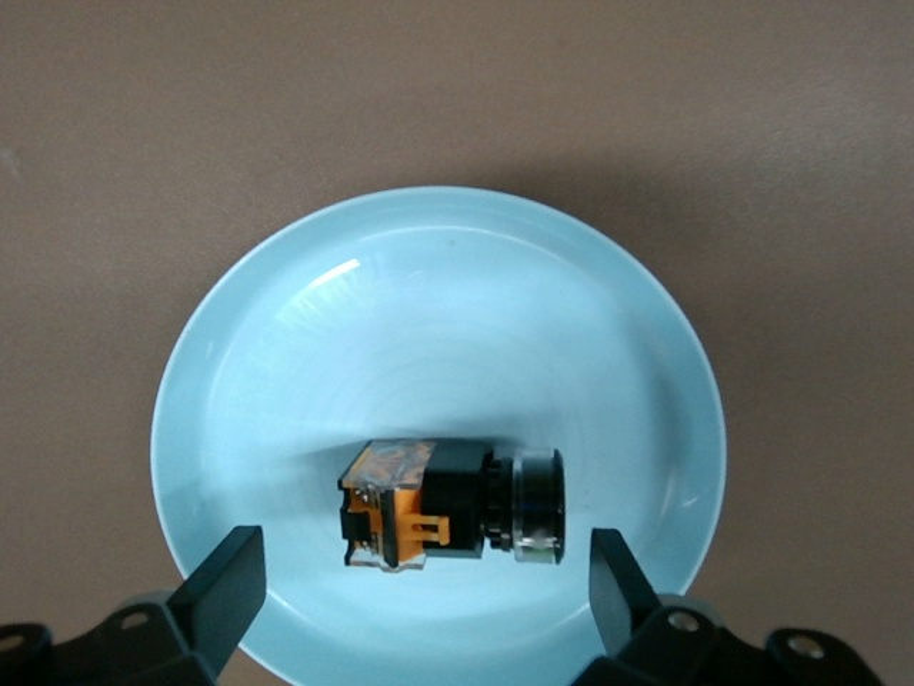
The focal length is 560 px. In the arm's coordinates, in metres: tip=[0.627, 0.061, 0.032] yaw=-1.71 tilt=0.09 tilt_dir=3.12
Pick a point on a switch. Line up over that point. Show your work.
Switch: at (450, 503)
Where the gripper would land: (426, 558)
Gap right in the image ≈ 0.008 m
Gap up in the image ≈ 0.018 m
Image right, in the arm's axes = (cos(yaw), sin(yaw)) = (cos(-1.71), sin(-1.71)) = (-0.139, -0.990)
Image up, in the arm's axes = (-sin(yaw), cos(yaw)) = (0.990, -0.139)
Move = gap right × image right + gap up × image up = 0.008 × (-0.139, -0.990) + 0.018 × (0.990, -0.139) = (0.017, -0.010) m
Target = tip + move = (0.627, 0.061) + (0.017, -0.010) = (0.644, 0.051) m
Distance to move = √(0.017² + (-0.010)²) = 0.01972 m
Already lined up (within 0.02 m)? 0.01972 < 0.02, so yes
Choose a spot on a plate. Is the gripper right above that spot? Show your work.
Plate: at (430, 329)
Where the gripper would land: (426, 558)
Gap right in the image ≈ 0.001 m
Gap up in the image ≈ 0.065 m
Image right, in the arm's axes = (cos(yaw), sin(yaw)) = (cos(-1.71), sin(-1.71)) = (-0.139, -0.990)
Image up, in the arm's axes = (-sin(yaw), cos(yaw)) = (0.990, -0.139)
Move = gap right × image right + gap up × image up = 0.001 × (-0.139, -0.990) + 0.065 × (0.990, -0.139) = (0.064, -0.010) m
Target = tip + move = (0.627, 0.061) + (0.064, -0.010) = (0.691, 0.051) m
Distance to move = √(0.064² + (-0.010)²) = 0.065 m
Lined up (within 0.02 m)? 0.065 ≥ 0.02, so no
